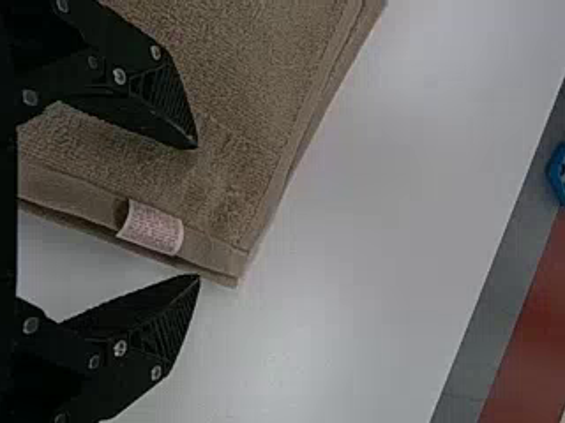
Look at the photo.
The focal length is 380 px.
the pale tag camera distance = 17.4 cm
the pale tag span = 2.6 cm
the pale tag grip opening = 1.9 cm
